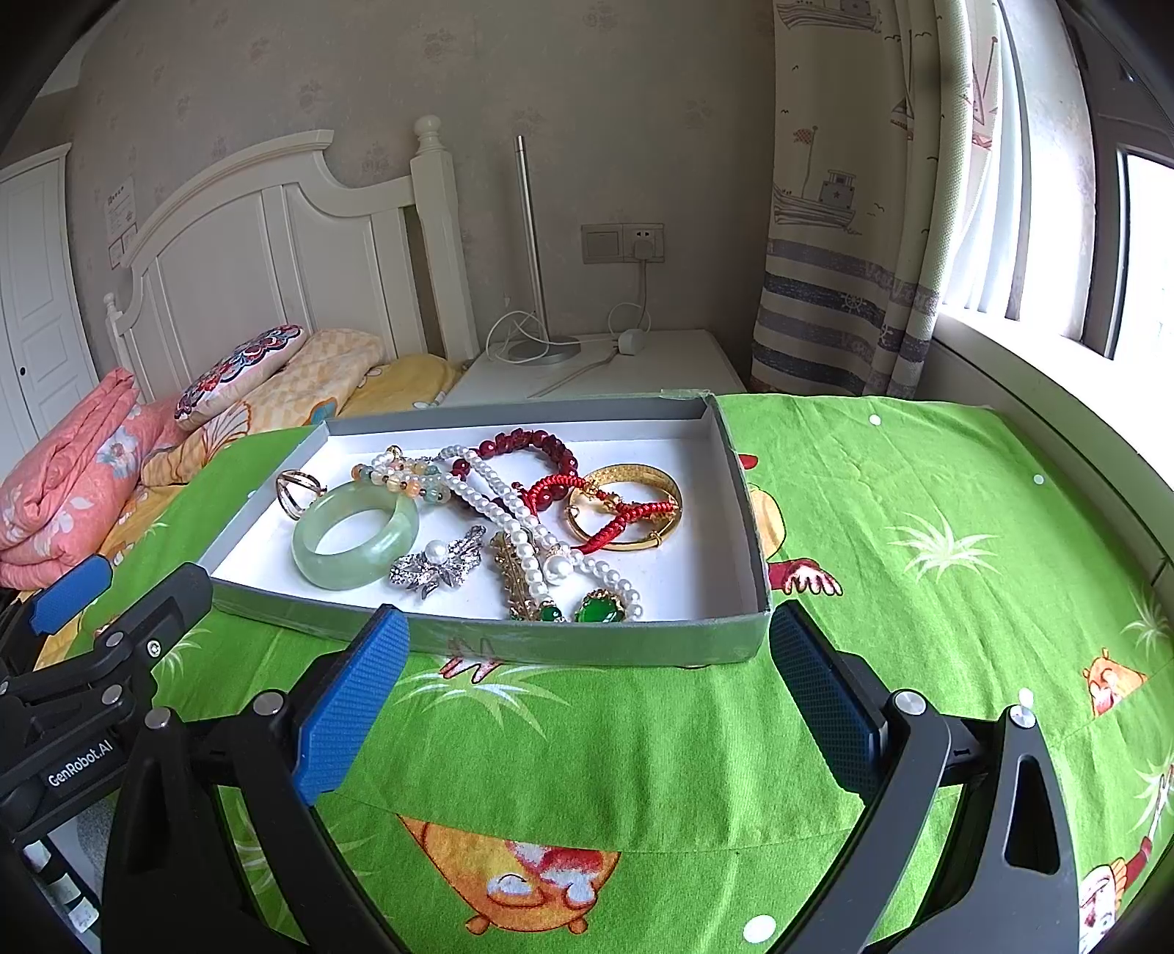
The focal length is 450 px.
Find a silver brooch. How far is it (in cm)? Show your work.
Position in the image: (442, 561)
Edges: (432, 540), (449, 587)
Size in the image = √((449 − 432)² + (587 − 540)²) = 50 px
Real size ≈ 2.3 cm
Depth = focal length × real size / size in the image = 450 × 2.3 / 50 = 20.7 cm
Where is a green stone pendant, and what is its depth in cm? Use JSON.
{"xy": [601, 604], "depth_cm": 18.3}
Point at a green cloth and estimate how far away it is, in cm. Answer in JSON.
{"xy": [564, 743], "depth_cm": 14.0}
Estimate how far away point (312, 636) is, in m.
0.180
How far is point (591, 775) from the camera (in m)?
0.130
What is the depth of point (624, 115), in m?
0.686
